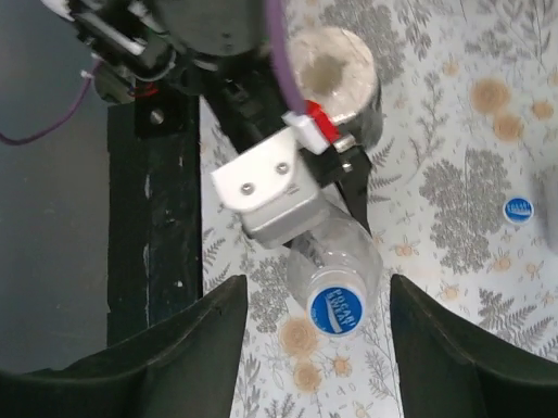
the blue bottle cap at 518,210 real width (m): 0.026
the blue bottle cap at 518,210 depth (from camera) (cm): 41.1
